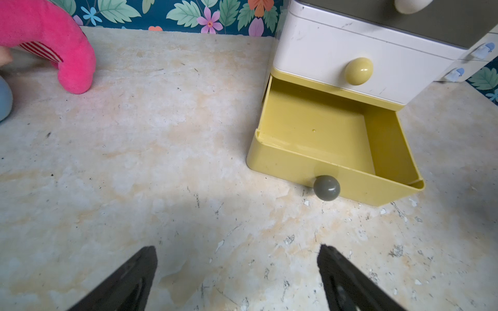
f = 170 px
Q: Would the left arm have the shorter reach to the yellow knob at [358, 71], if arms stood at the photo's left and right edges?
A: no
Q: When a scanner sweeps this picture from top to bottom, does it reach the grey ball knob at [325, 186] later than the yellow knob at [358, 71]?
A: yes
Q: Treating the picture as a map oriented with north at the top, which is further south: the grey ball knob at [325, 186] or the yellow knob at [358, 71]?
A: the grey ball knob
